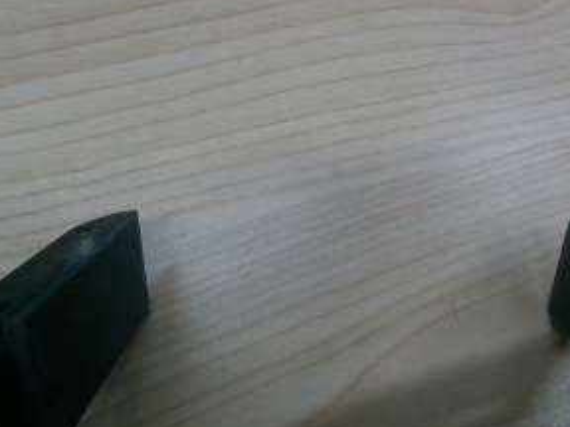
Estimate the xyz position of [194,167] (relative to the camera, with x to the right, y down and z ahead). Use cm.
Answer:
(-2.4, -1.3, 11.8)

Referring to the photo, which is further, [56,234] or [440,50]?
[440,50]

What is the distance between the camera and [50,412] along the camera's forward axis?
6.4 centimetres

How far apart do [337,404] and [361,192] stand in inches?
2.06

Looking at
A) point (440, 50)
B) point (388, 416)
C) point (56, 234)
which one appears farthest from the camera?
point (440, 50)

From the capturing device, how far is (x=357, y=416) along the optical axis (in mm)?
91

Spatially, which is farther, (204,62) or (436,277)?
(204,62)

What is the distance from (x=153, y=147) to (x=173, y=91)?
19mm

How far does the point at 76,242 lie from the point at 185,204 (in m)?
0.04

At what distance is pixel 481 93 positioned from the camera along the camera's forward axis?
0.12 m

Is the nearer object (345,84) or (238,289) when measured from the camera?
(238,289)

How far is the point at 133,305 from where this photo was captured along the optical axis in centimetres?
8.5

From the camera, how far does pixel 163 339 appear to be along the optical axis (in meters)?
0.10

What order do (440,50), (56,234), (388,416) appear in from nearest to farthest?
(388,416) < (56,234) < (440,50)

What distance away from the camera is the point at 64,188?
0.384ft

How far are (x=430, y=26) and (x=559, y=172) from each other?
0.06 metres

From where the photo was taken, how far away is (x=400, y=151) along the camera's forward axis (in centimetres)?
11.8

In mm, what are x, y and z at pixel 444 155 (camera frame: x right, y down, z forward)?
(44, -16, 117)

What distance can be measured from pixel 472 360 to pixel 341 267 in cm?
3.6

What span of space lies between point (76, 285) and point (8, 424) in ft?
0.07

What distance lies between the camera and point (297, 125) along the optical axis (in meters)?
0.12

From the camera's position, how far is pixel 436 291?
10.1 cm

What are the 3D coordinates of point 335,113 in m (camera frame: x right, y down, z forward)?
(0.015, -0.029, 0.124)
